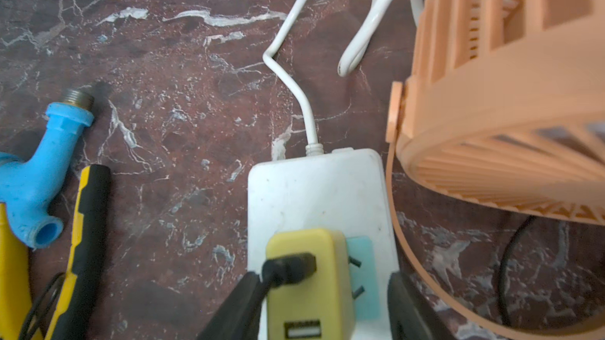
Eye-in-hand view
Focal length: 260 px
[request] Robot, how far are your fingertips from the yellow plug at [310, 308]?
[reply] 11 millimeters
